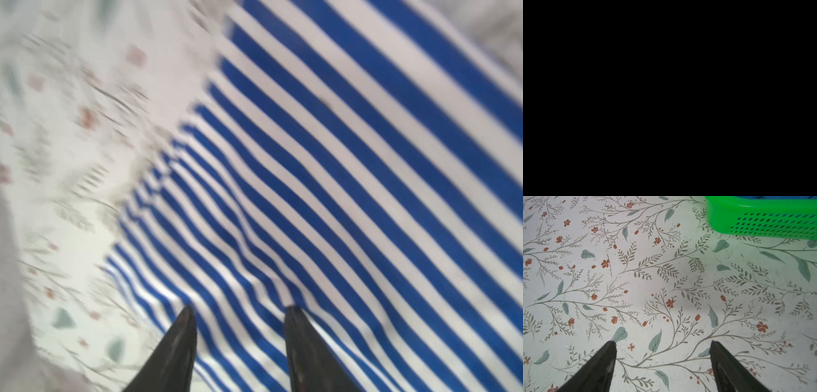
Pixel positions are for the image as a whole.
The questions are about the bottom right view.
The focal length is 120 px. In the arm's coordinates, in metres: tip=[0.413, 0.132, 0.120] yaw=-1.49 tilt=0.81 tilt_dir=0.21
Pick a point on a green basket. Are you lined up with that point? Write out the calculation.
Green basket: at (775, 223)
Where the gripper would land, going straight down: (670, 336)
Error right in the image ≈ 0.149 m
Error up in the image ≈ 0.136 m
Image right, in the arm's axes = (cos(yaw), sin(yaw)) = (cos(-1.49), sin(-1.49)) = (0.081, -0.997)
Image up, in the arm's axes = (-sin(yaw), cos(yaw)) = (0.997, 0.081)
Move = error right * image right + error up * image up = 0.149 * (0.081, -0.997) + 0.136 * (0.997, 0.081) = (0.148, -0.138) m
New position = tip + move = (0.413, 0.132) + (0.148, -0.138) = (0.561, -0.006) m
Distance to move = sqrt(0.148^2 + (-0.138)^2) = 0.202 m
Lined up (within 0.02 m)? 0.202 >= 0.02, so no
